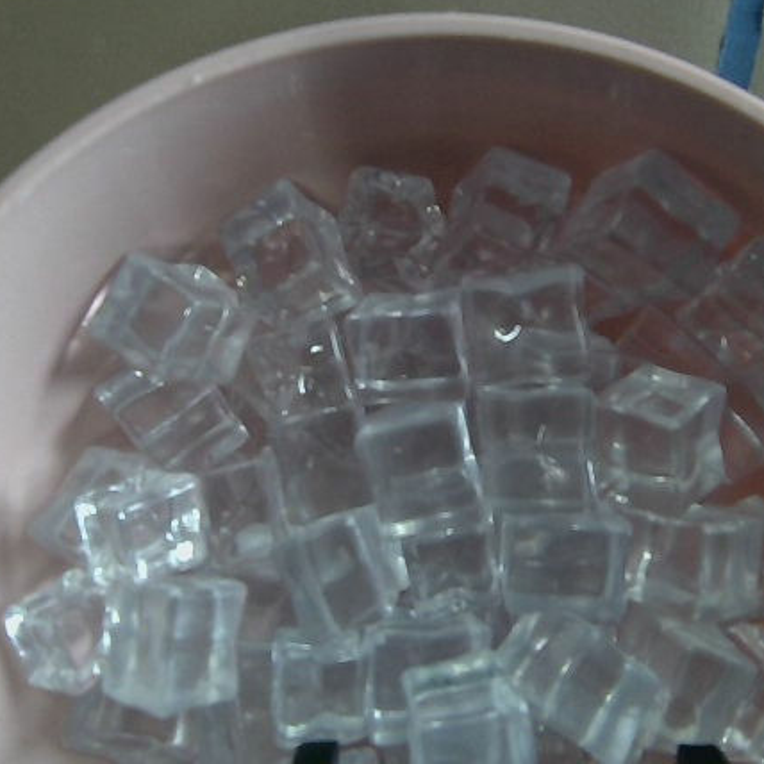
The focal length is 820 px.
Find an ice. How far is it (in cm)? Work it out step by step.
Pixel: (54, 629)
Opposite edges: (48, 688), (56, 581)
Size in the image = √((56 - 48)² + (688 - 581)²) = 107 px
Actual size ≈ 2.1 cm
Depth = focal length × actual size / size in the image = 820 × 2.1 / 107 = 16.1 cm
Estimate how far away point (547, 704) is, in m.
0.158
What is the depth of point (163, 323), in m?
0.169
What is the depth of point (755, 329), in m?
0.162
